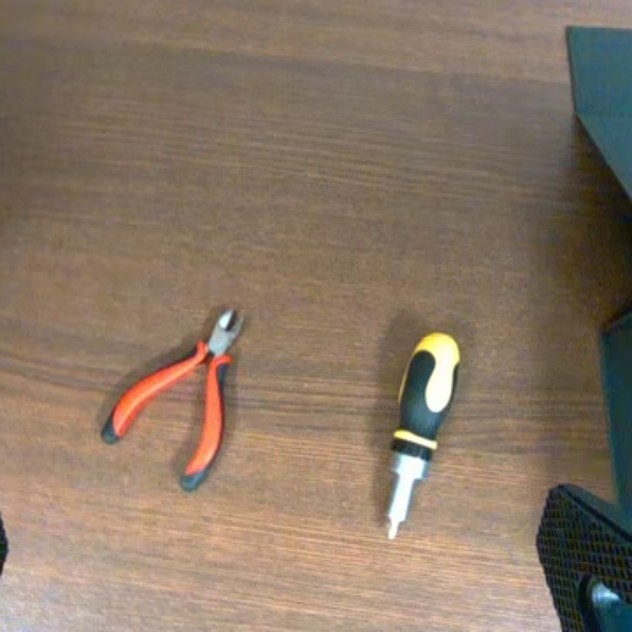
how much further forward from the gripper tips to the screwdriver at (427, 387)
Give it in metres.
0.203 metres.
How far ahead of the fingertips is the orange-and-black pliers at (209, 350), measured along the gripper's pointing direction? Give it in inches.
9.3 inches.
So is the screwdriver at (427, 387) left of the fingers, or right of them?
Right.
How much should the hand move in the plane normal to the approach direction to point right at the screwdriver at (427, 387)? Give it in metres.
Right: 0.087 metres; down: 0.106 metres.
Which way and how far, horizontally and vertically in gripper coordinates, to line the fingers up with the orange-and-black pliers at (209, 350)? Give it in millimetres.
Left: 39 millimetres; down: 101 millimetres.
